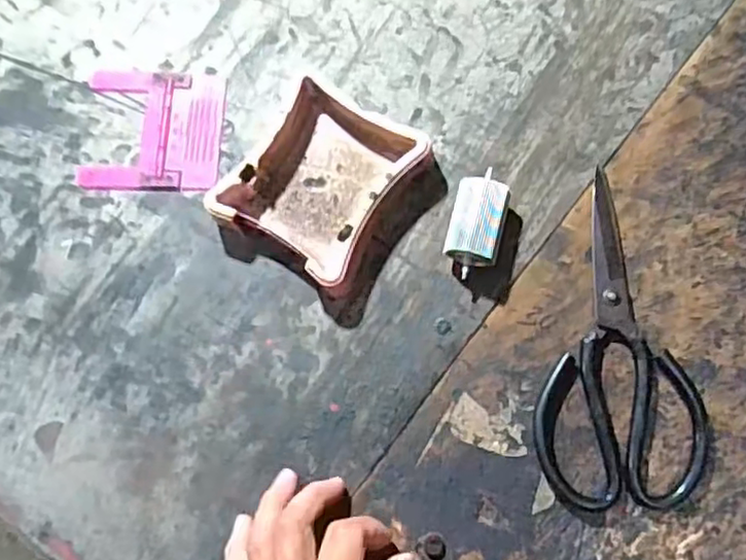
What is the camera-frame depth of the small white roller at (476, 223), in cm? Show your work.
Opposite edges: (489, 166), (464, 279)
Real span across the line of sight ≈ 7.7 cm
Span in the image = √((489 − 464)² + (279 − 166)²) = 116 px
Focal length ≈ 680 px
Distance from the camera = focal length × real span / span in the image = 680 × 7.7 / 116 = 45.1 cm
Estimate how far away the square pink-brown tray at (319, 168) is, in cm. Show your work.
Opposite edges: (422, 131), (316, 283)
Real span across the line of sight ≈ 12.4 cm
Span in the image = √((422 − 316)² + (283 − 131)²) = 185 px
Distance from the camera = focal length × real span / span in the image = 680 × 12.4 / 185 = 45.6 cm
